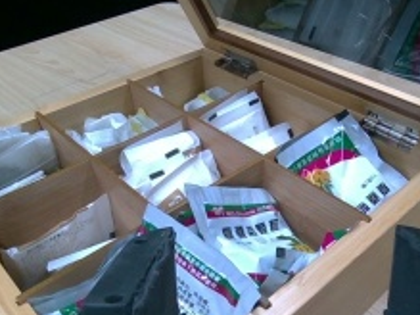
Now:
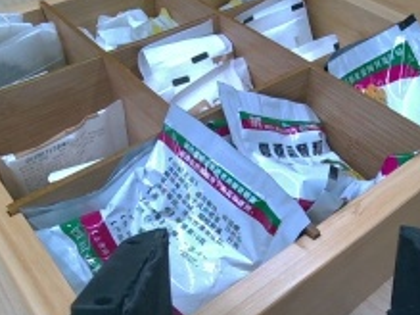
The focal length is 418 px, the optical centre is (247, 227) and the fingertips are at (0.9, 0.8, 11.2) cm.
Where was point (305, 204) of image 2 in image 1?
[260, 278]
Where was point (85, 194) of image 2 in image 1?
[80, 283]
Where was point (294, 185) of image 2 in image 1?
[252, 261]
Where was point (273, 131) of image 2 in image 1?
[234, 216]
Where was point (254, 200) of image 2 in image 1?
[218, 279]
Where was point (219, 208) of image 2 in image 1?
[191, 286]
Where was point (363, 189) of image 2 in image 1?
[308, 261]
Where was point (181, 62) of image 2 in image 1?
[156, 158]
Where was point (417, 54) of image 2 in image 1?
[353, 140]
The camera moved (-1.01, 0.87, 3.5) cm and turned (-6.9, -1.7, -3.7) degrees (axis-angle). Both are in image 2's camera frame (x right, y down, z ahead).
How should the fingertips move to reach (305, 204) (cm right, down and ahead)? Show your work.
In image 1: (260, 278)
Lens distortion: small
Corrected for the turn = (260, 278) rotated by (6.9, 1.7, 3.7) degrees = (271, 229)
Parallax in x = 271 - 305 = -34 px
Pixels from centre = 271 - 247 = 24 px
Depth = (focal length * move right - pixels from centre * move ahead) / parallax = (418 * (-1.01) - 24 * 3.5) / (-34) = (-422.18 - 84) / (-34) = -506.18 / (-34) = 14.9 cm
Right of the camera = (x - centre x) * depth / focal length = (305 - 247) * 14.9 / 418 = 2.1 cm
Down from the camera = (y - centre y) * depth / focal length = (204 - 227) * 14.9 / 418 = -0.8 cm
Offset = (right, down, depth) - fingertips = (2.1, -0.8, 14.9) - (0.9, 0.8, 11.2) = (1.2, -1.6, 3.7) cm
Is that point where the fingertips would close? no
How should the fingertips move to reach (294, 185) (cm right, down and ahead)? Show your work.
In image 1: (252, 261)
Lens distortion: small
Corrected for the turn = (252, 261) rotated by (6.9, 1.7, 3.7) degrees = (264, 211)
Parallax in x = 264 - 294 = -30 px
Pixels from centre = 264 - 247 = 17 px
Depth = (focal length * move right - pixels from centre * move ahead) / parallax = (418 * (-1.01) - 17 * 3.5) / (-30) = (-422.18 - 59.5) / (-30) = -481.68 / (-30) = 16.1 cm
Right of the camera = (x - centre x) * depth / focal length = (294 - 247) * 16.1 / 418 = 1.8 cm
Down from the camera = (y - centre y) * depth / focal length = (185 - 227) * 16.1 / 418 = -1.6 cm
Offset = (right, down, depth) - fingertips = (1.8, -1.6, 16.1) - (0.9, 0.8, 11.2) = (0.9, -2.4, 4.9) cm
Is that point where the fingertips would close? no
